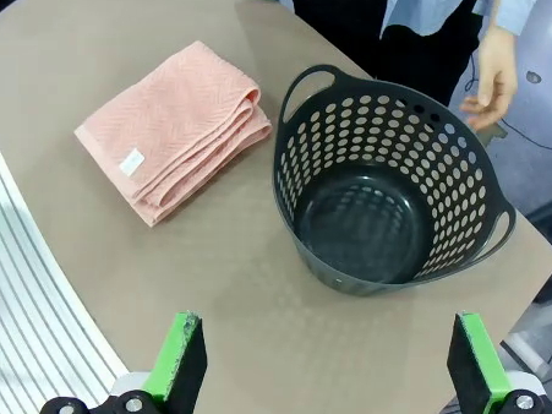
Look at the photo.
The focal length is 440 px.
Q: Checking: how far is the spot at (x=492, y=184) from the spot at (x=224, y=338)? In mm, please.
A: 400 mm.
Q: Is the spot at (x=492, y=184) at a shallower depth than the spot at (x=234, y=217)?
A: Yes.
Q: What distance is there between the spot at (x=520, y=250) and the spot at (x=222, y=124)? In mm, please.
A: 502 mm.
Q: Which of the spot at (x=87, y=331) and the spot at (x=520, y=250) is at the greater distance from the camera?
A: The spot at (x=87, y=331).
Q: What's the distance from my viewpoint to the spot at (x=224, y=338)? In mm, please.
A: 591 mm.
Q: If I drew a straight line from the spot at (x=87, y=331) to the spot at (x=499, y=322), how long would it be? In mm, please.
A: 696 mm.
